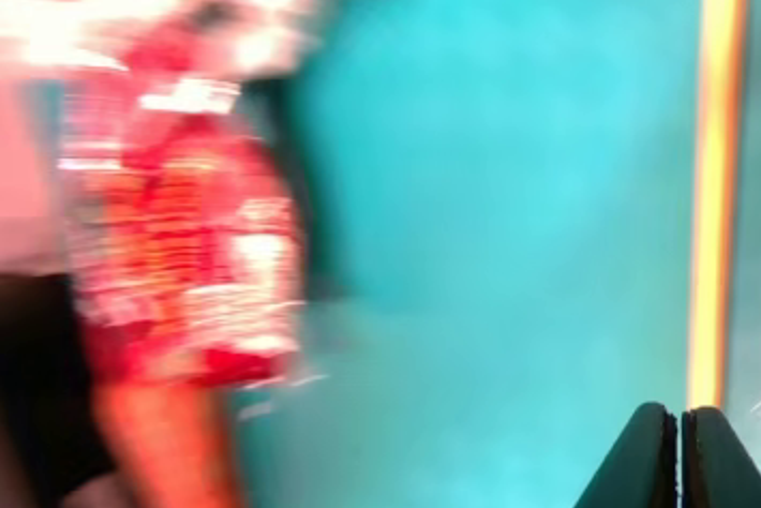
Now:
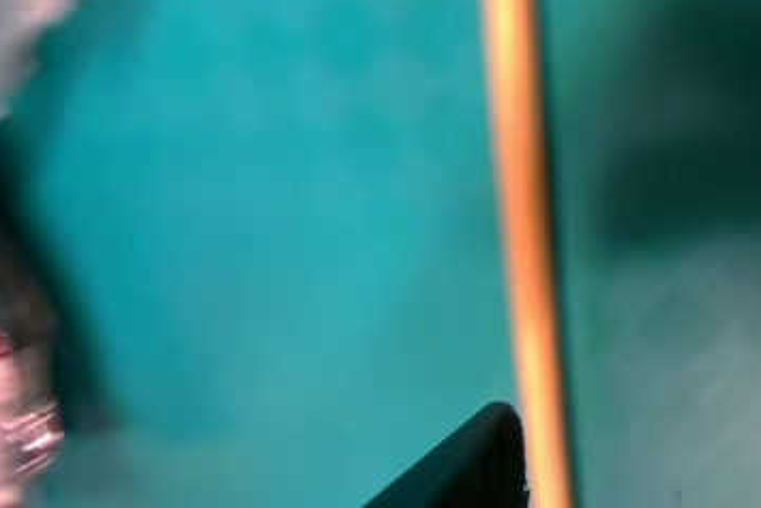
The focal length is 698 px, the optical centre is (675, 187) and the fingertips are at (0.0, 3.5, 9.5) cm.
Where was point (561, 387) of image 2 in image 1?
[727, 273]
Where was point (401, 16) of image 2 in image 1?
out of view
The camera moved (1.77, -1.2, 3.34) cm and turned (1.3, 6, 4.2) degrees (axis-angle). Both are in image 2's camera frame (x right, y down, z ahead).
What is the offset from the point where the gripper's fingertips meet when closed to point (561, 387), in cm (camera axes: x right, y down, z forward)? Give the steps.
Match in image 1: (727, 273)
Lens distortion: small
Without the rotation = (727, 273) rotated by (-1.3, -6, -4.2) degrees = (661, 287)
Parallax in x = 661 - 561 = 100 px
Pixels from centre = 661 - 675 = -14 px
Depth = (focal length * move right - pixels from centre * move ahead) / parallax = (698 * 1.77 - (-14) * 3.34) / 100 = (1235.46 - (-46.76)) / 100 = 1282.22 / 100 = 12.8 cm
Right of the camera = (x - centre x) * depth / focal length = (561 - 675) * 12.8 / 698 = -2.1 cm
Down from the camera = (y - centre y) * depth / focal length = (387 - 187) * 12.8 / 698 = 3.7 cm
From the fingertips = (right, down, depth) - fingertips = (-2.1, 3.7, 12.8) - (0.0, 3.5, 9.5) = (-2.1, 0.2, 3.3) cm
Is that point where the fingertips would close? no
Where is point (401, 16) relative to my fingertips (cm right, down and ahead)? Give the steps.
Match in image 1: out of view, so can't triangulate
Depth: about 11.6 cm
Right of the camera = (x - centre x) * depth / focal length = (401 - 675) * 11.6 / 698 = -4.6 cm
Down from the camera = (y - centre y) * depth / focal length = (16 - 187) * 11.6 / 698 = -2.8 cm
From the fingertips = (right, down, depth) - fingertips = (-4.6, -2.8, 11.6) - (0.0, 3.5, 9.5) = (-4.6, -6.3, 2.1) cm
Is that point where the fingertips would close? no
